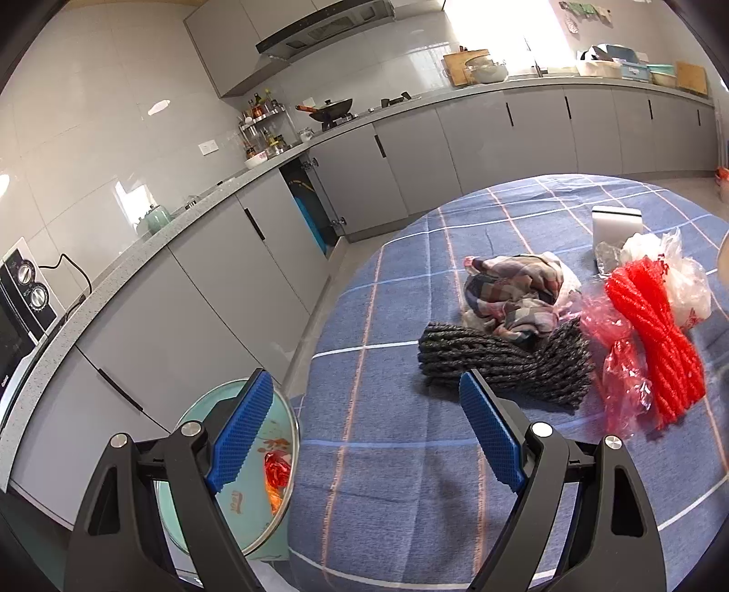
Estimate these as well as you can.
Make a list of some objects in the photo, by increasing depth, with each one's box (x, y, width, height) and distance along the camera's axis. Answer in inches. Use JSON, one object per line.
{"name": "black braided rope bundle", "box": [418, 318, 175, 91], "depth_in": 5.3}
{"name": "plaid cloth", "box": [288, 175, 441, 417], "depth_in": 5.4}
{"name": "plaid cloth", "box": [464, 253, 99, 91], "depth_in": 6.9}
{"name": "light green trash bin", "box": [157, 379, 142, 182], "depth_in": 12.0}
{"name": "green teapot", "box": [144, 205, 28, 30], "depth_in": 40.1}
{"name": "black wok", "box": [296, 99, 57, 32], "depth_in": 60.8}

